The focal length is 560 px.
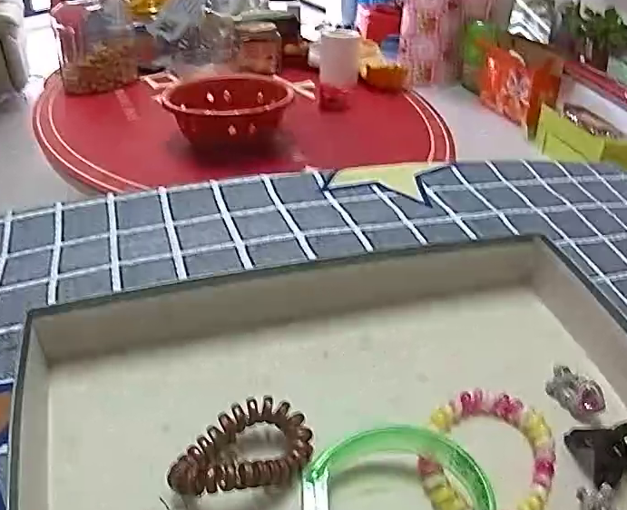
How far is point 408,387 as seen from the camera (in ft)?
0.84

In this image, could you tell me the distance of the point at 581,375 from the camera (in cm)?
27.3

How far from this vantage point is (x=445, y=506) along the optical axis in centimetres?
19.8

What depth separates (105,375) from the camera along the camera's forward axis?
25.0 centimetres

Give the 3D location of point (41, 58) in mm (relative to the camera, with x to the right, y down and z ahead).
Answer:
(-1549, -1243, 2931)

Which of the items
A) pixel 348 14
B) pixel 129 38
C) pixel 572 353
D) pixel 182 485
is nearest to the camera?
pixel 182 485

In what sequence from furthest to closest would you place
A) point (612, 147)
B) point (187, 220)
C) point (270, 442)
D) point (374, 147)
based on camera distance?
point (612, 147) > point (374, 147) > point (187, 220) > point (270, 442)

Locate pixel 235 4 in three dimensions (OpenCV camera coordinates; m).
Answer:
(-0.153, -0.574, 1.175)

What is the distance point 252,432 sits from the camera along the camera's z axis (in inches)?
8.93

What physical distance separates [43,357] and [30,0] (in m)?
4.66

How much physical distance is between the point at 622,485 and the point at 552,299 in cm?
12.5

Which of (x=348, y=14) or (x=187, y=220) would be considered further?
(x=348, y=14)

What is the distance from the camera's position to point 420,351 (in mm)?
276

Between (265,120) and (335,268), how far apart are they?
47.3 centimetres

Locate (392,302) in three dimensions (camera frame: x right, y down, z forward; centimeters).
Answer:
(4.3, 2.5, 30.5)

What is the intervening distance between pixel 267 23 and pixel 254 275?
3.127 ft

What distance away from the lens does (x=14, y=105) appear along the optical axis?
7.447ft

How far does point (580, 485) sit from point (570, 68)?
7.293 ft

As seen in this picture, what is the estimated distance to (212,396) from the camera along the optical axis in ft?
0.80

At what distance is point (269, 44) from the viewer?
41.53 inches

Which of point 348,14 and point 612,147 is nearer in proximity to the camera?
point 612,147

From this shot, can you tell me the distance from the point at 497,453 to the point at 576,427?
0.05 metres

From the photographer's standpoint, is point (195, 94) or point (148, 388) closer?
point (148, 388)
